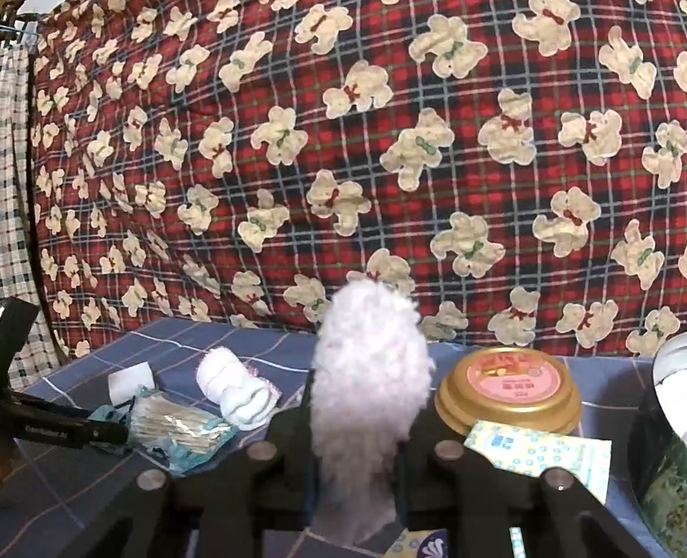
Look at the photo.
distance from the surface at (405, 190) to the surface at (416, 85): 4 inches.
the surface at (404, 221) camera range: 15 inches.
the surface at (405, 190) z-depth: 15 inches.
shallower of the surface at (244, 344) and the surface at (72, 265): The surface at (244, 344).
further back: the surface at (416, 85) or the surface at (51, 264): The surface at (51, 264).
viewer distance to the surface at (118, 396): 12 inches.
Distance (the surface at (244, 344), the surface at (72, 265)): 23 inches.
